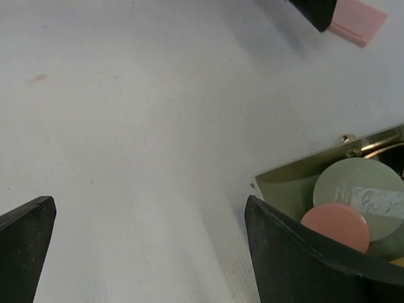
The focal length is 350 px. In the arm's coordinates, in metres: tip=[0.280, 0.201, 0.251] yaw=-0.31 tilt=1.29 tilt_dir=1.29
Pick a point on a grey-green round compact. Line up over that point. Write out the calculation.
Grey-green round compact: pixel (358, 198)
Spot straight below the gripper: (174, 269)
Error right in the image ≈ 0.166 m
Error up in the image ≈ 0.052 m
Image right, in the arm's axes = (cos(yaw), sin(yaw)) = (cos(-0.31), sin(-0.31)) = (0.952, -0.305)
Image up, in the arm's axes = (-sin(yaw), cos(yaw)) = (0.305, 0.952)
Move = error right × image right + error up × image up = 0.166 × (0.952, -0.305) + 0.052 × (0.305, 0.952) = (0.174, -0.001) m
Goal = tip + move = (0.280, 0.201) + (0.174, -0.001) = (0.454, 0.200) m
Length of the move = √(0.174² + (-0.001)²) = 0.174 m
Lined up already (within 0.02 m)? 0.174 ≥ 0.02, so no
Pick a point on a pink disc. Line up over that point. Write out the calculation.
Pink disc: pixel (334, 225)
Spot straight below the gripper: (174, 269)
Error right in the image ≈ 0.141 m
Error up in the image ≈ 0.028 m
Image right, in the arm's axes = (cos(yaw), sin(yaw)) = (cos(-0.31), sin(-0.31)) = (0.952, -0.305)
Image up, in the arm's axes = (-sin(yaw), cos(yaw)) = (0.305, 0.952)
Move = error right × image right + error up × image up = 0.141 × (0.952, -0.305) + 0.028 × (0.305, 0.952) = (0.143, -0.016) m
Goal = tip + move = (0.280, 0.201) + (0.143, -0.016) = (0.423, 0.185) m
Length of the move = √(0.143² + (-0.016)²) = 0.144 m
Lined up already (within 0.02 m)? 0.144 ≥ 0.02, so no
